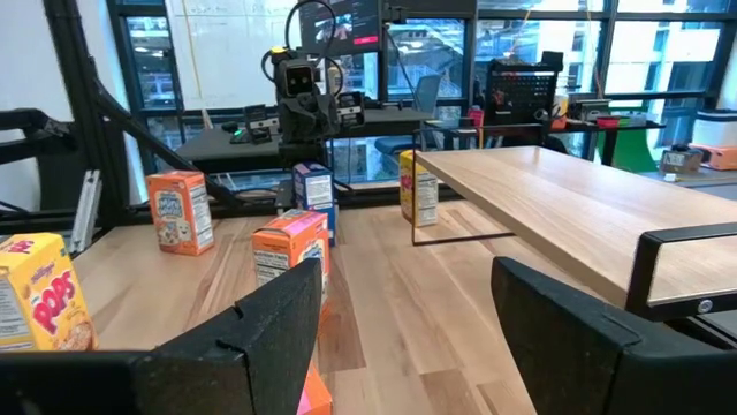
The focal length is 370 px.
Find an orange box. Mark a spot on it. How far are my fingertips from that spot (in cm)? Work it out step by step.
Where the fingertips would meet: pixel (412, 271), depth ≈ 10.9 cm
Orange box: pixel (177, 190), depth ≈ 54.1 cm
Forward = object depth − fingertip depth = 54.1 − 10.9 = 43.2 cm
Right of the fingertips ≈ -30.0 cm
Down from the fingertips ≈ -4.4 cm
Straight-line distance = √(forward² + right² + down²) = √(43.2² + (-30.0)² + (-4.4)²) = 52.8 cm
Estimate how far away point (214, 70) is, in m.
3.045
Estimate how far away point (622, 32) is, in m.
3.901
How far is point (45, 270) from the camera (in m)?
0.311
